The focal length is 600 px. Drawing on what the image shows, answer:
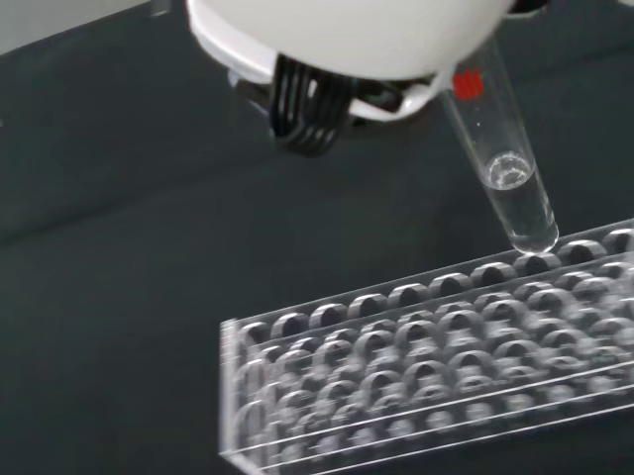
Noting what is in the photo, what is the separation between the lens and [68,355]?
0.483m

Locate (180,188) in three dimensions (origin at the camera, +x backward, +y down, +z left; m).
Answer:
(-0.554, -0.046, 0.127)

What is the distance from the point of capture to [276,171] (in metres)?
0.531

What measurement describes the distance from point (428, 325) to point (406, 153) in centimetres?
16.7

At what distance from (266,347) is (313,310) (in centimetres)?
4.0

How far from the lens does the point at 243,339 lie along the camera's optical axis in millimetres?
365

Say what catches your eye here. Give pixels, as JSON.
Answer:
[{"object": "test tube", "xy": [503, 173]}]

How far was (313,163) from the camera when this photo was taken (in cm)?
52.4

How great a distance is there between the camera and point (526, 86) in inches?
19.78

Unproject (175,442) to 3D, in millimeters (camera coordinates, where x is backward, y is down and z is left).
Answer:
(-415, 140, 98)

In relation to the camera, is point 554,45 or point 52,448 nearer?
point 52,448

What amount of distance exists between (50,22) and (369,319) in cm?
63.6

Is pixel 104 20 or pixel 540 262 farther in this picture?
pixel 104 20

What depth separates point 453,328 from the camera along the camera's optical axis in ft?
1.278

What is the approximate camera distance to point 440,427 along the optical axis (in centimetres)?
36.6

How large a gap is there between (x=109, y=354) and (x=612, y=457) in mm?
353

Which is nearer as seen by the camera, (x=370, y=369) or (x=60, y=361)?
(x=370, y=369)

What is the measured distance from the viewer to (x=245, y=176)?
1.770 feet
